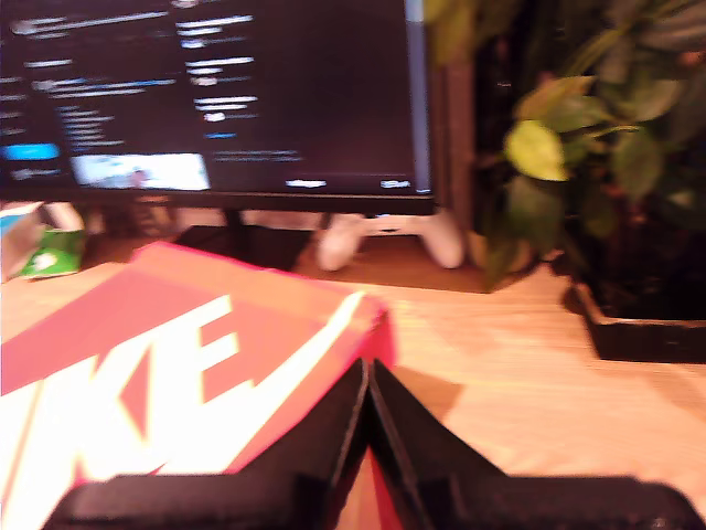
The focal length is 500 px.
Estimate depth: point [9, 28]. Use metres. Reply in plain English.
It's roughly 0.46 metres from the lens.
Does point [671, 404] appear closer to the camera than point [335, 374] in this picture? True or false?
False
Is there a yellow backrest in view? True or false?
False
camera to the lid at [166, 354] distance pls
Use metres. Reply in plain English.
The camera is 0.30 metres from the lid at [166, 354].
